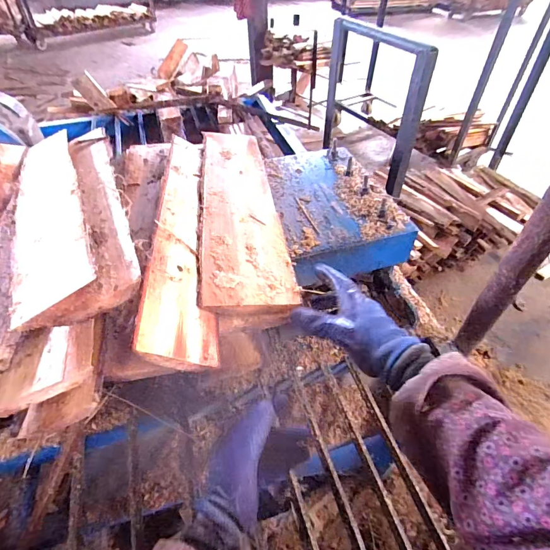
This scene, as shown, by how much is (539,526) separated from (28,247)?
1.948 feet

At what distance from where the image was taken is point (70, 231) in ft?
1.557

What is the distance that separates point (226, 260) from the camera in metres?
0.522

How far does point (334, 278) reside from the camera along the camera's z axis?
481mm

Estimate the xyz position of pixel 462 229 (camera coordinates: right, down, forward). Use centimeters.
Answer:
(81.9, -20.0, 160.7)

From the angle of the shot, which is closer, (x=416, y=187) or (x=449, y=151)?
(x=416, y=187)

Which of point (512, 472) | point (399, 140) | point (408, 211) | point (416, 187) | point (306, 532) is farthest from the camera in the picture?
point (416, 187)

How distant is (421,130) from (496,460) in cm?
266.2

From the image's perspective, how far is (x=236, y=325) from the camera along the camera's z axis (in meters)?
0.479

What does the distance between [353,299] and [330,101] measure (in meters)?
1.196

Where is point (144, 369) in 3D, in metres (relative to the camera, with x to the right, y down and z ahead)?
(-0.150, 0.108, 0.420)

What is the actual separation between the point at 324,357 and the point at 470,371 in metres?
0.297

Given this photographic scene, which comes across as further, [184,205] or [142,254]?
[184,205]

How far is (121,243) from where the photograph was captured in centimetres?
45.5

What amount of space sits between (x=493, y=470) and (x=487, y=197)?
1.845 m

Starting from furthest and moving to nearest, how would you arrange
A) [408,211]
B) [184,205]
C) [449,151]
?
[449,151] > [408,211] > [184,205]

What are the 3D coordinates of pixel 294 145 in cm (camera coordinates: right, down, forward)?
(6.2, -40.8, 115.4)

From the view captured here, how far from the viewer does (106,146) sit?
0.663 m

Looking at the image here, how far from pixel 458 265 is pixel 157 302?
1.620 metres

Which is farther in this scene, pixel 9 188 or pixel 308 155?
pixel 308 155

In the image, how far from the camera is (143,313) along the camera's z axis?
1.342 ft

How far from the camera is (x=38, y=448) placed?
1.741 ft

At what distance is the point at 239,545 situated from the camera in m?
0.354
